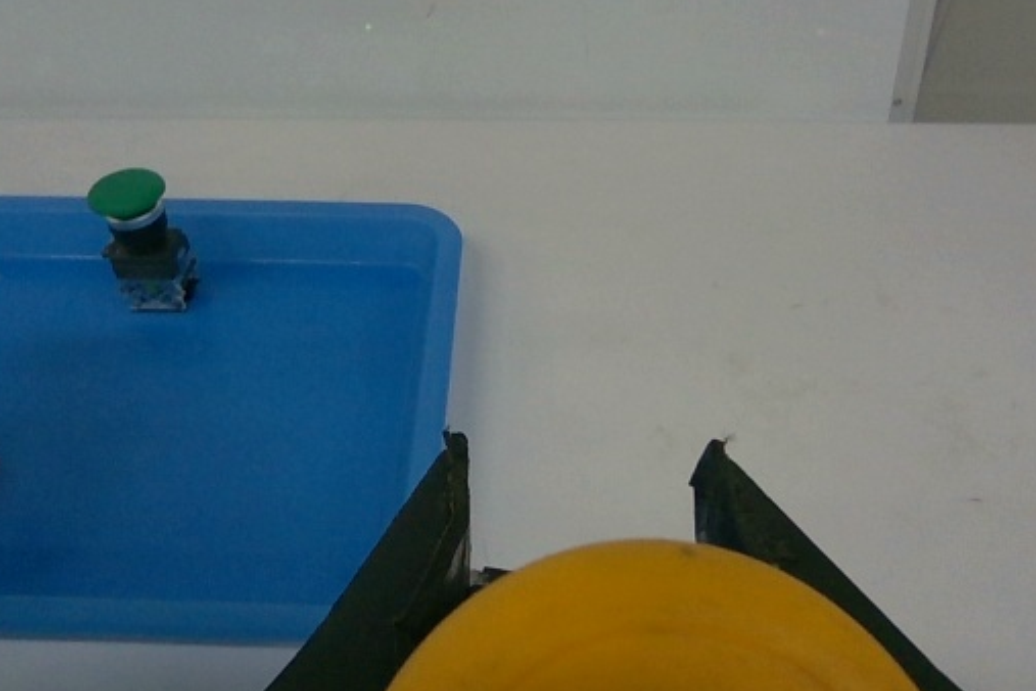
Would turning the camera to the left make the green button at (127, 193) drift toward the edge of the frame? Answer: no
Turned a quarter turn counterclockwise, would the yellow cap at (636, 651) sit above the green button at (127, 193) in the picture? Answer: yes
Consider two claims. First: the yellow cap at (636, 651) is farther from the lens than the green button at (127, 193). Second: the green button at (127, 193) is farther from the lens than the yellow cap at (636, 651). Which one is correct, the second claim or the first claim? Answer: the second claim
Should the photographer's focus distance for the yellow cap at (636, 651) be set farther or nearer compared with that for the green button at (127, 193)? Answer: nearer
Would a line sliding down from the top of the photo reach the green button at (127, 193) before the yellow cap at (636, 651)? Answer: yes
